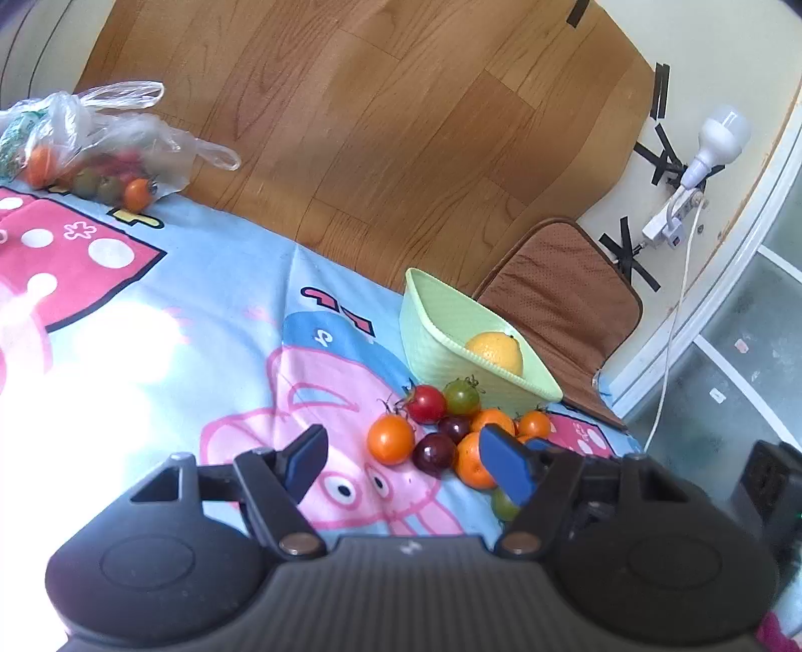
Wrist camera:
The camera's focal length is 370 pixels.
> Suppose a robot drags the brown cushion at (555,286) a little to the left. Relative to the image, is that away from the centre or toward the centre? Format: JSON
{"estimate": "toward the centre"}
> Which way should the camera turn, right or left, for the brown cushion at (555,286) to leave the frame before whatever is at the centre of the current view does? Format: JSON
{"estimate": "left"}
